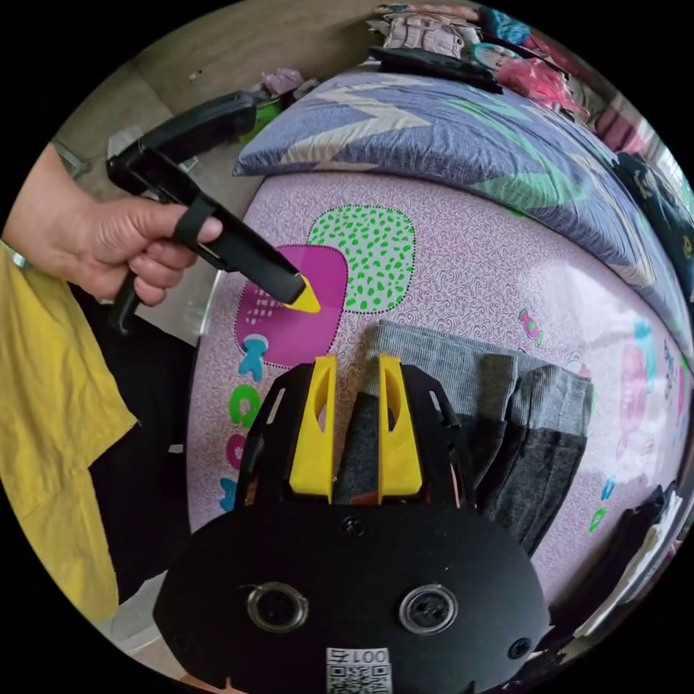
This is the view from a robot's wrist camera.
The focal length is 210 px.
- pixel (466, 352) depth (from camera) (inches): 5.4
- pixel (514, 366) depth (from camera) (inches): 4.5
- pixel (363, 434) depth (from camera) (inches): 5.4
